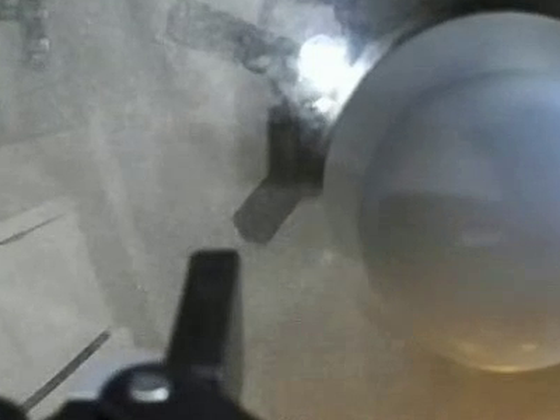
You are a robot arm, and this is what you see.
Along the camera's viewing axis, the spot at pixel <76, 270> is 252 millimetres out.
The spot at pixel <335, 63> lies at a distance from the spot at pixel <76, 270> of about 81 millimetres.
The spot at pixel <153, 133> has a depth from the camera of 244 millimetres.
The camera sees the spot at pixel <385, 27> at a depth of 228 millimetres.
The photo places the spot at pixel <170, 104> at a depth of 241 millimetres.
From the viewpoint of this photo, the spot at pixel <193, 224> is 248 millimetres away.
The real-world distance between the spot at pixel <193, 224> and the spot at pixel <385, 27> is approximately 66 millimetres.
